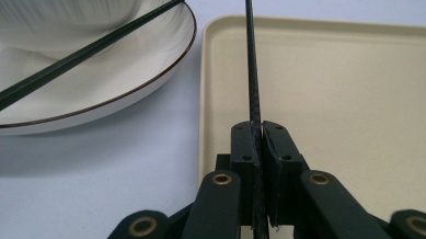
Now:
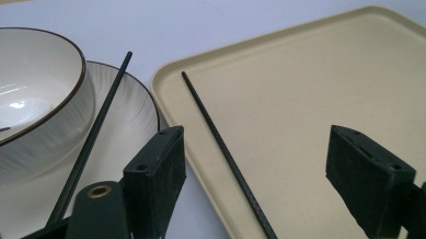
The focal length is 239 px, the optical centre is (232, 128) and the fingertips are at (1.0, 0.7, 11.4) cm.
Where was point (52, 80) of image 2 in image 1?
out of view
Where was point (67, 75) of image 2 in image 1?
out of view
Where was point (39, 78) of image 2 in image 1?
out of view
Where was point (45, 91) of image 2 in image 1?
out of view
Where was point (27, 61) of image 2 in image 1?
out of view
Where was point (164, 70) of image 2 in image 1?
[228, 22]
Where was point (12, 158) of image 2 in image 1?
[18, 7]
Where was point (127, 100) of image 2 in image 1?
[174, 31]
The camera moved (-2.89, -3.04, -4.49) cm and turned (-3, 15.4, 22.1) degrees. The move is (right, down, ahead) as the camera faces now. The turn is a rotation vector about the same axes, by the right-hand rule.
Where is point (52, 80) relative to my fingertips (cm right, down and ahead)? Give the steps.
Match in image 1: out of view, so can't triangulate
Estimated depth ≈ 18.7 cm
Right of the camera ≈ -14.3 cm
Down from the camera ≈ -3.8 cm
Offset = (right, down, depth) - fingertips = (-14.3, -3.8, 18.7) - (1.0, 0.7, 11.4) = (-15.3, -4.5, 7.3) cm
Is that point where the fingertips would close? no
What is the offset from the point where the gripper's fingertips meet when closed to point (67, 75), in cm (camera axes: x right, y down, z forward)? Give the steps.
Match in image 1: out of view, so can't triangulate
Estimated depth ≈ 17.9 cm
Right of the camera ≈ -12.5 cm
Down from the camera ≈ -4.1 cm
Offset = (right, down, depth) - fingertips = (-12.5, -4.1, 17.9) - (1.0, 0.7, 11.4) = (-13.5, -4.8, 6.5) cm
Is that point where the fingertips would close? no
